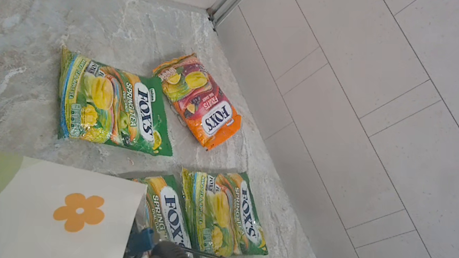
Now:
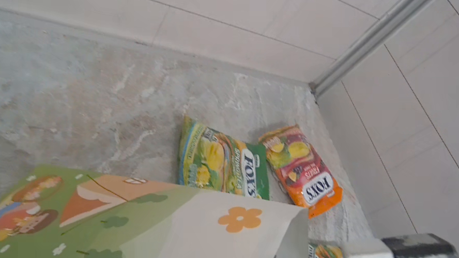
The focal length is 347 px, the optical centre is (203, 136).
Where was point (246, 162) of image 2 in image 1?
[140, 97]
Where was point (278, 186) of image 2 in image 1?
[177, 119]
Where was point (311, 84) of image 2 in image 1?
[209, 10]
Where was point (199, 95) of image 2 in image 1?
[81, 24]
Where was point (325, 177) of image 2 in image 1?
[224, 106]
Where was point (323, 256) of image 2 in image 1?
[224, 184]
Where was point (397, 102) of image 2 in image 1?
[290, 25]
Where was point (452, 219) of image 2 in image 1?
[336, 133]
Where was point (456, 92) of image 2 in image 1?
[340, 13]
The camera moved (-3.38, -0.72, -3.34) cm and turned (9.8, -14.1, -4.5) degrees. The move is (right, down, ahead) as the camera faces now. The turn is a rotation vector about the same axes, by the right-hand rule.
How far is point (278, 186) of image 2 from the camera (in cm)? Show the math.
In image 1: (177, 119)
Lens distortion: small
Without the rotation = (177, 119) rotated by (-9.8, 14.1, 4.5) degrees = (262, 180)
Parallax in x = 262 - 278 = -16 px
Pixels from centre = 262 - 203 = 59 px
Depth = (focal length * move right - pixels from centre * move ahead) / parallax = (347 * (-3.38) - 59 * (-3.34)) / (-16) = (-1172.86 - (-197.06)) / (-16) = -975.8 / (-16) = 61.0 cm
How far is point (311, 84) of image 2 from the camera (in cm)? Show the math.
In image 1: (209, 10)
Lens distortion: small, but non-square pixels can throw off triangulation
Depth: about 84.7 cm
